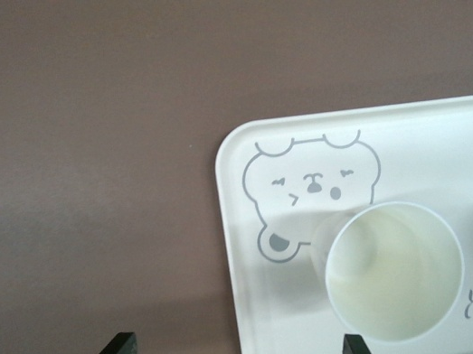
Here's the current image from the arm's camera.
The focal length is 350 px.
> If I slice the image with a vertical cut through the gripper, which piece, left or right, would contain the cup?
Right.
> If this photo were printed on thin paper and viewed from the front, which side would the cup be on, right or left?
Right.
